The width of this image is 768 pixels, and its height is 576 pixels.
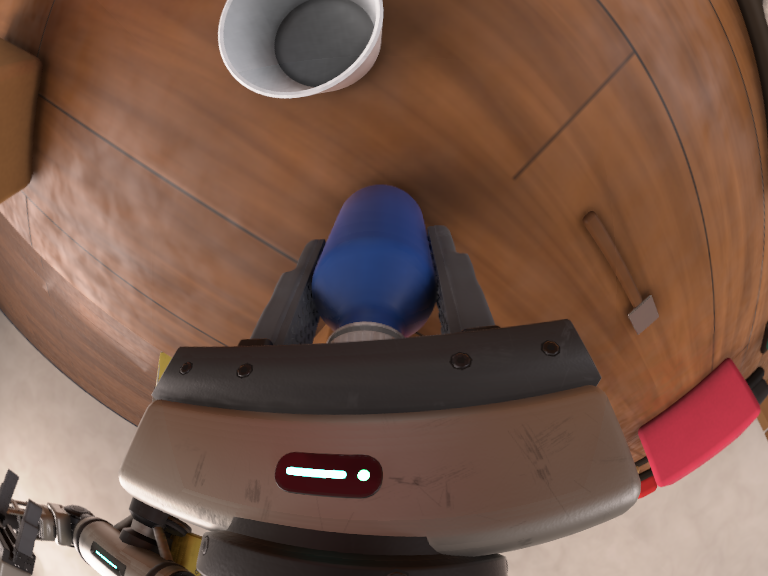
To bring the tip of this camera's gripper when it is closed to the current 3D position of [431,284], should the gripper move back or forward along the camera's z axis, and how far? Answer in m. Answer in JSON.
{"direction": "back", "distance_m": 0.040}

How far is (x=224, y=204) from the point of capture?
0.596 ft

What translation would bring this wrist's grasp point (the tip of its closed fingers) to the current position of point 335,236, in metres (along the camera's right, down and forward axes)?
(-0.017, -0.001, -0.032)

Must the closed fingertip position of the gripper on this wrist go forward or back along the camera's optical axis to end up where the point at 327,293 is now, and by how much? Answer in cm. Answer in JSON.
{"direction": "back", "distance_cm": 4.5}

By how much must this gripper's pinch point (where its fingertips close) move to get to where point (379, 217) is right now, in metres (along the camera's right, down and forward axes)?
(0.001, -0.009, -0.030)

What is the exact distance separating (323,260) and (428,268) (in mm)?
40

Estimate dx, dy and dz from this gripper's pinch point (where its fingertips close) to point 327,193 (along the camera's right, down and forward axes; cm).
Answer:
(-3.3, -4.0, 2.7)

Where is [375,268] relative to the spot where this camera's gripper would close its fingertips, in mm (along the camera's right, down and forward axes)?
(0, 14, -50)

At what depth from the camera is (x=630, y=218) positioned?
17.4cm

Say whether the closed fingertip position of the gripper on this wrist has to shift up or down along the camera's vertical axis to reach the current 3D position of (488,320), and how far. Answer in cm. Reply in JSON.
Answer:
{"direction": "down", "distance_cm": 3.0}

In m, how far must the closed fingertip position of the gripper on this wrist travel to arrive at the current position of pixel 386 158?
0.06

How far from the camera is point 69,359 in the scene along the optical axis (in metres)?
1.98

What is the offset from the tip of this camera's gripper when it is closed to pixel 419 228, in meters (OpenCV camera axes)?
(0.019, -0.007, -0.018)

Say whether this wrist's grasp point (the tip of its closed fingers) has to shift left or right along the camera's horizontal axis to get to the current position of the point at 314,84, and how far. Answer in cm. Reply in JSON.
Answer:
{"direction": "left", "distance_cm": 3.4}

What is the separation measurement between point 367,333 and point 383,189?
97 mm

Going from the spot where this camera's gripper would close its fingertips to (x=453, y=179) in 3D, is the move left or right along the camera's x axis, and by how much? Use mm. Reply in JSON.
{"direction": "right", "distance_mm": 46}

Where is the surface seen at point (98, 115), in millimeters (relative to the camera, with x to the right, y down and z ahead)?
(-228, -138, 127)

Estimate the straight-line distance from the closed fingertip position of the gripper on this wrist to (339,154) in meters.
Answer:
0.07

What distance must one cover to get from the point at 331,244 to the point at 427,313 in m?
0.05

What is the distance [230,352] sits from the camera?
7.0cm
